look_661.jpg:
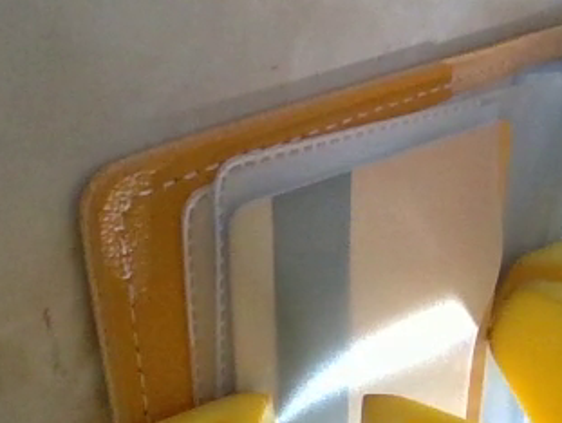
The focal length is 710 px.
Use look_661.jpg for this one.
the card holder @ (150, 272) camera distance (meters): 0.078
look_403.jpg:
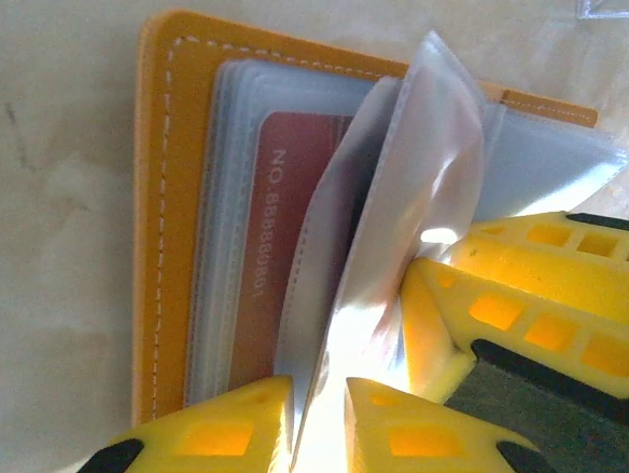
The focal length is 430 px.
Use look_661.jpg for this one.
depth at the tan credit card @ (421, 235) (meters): 0.108
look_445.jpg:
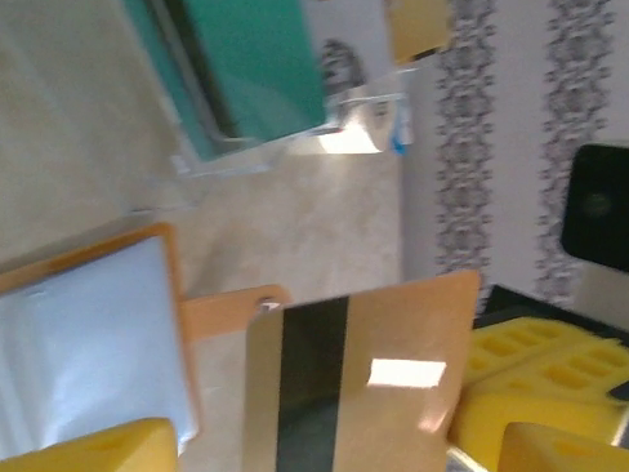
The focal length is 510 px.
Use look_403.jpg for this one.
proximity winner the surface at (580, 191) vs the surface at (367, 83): surface at (367, 83)
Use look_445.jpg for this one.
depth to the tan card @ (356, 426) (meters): 0.093
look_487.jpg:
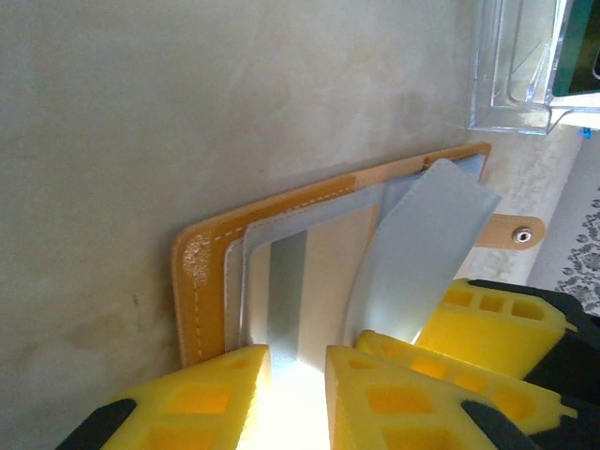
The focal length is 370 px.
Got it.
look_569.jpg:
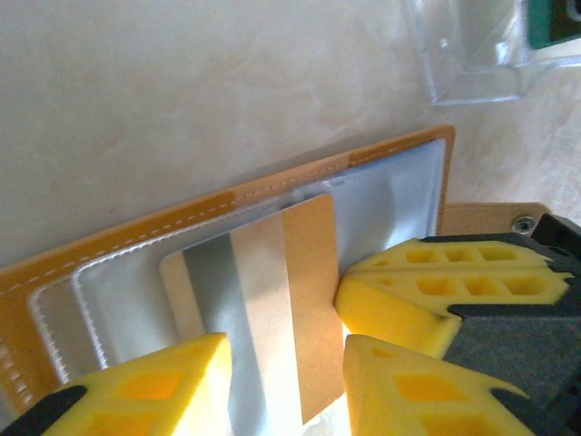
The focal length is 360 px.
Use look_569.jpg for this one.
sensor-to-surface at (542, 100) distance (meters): 0.217
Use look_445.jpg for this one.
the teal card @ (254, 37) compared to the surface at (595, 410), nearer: surface at (595, 410)
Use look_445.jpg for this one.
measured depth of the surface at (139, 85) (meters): 0.194
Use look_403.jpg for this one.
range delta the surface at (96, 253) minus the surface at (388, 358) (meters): -0.058
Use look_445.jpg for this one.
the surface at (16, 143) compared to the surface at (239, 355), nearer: surface at (16, 143)
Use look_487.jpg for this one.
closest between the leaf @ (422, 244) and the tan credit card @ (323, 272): tan credit card
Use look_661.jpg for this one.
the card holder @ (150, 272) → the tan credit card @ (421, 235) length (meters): 0.046
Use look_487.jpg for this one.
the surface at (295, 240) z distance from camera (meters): 0.090
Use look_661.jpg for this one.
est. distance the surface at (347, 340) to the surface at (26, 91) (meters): 0.059
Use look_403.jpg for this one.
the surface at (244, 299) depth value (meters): 0.076
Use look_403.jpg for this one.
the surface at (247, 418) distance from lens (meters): 0.071
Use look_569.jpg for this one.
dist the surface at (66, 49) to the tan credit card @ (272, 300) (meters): 0.077
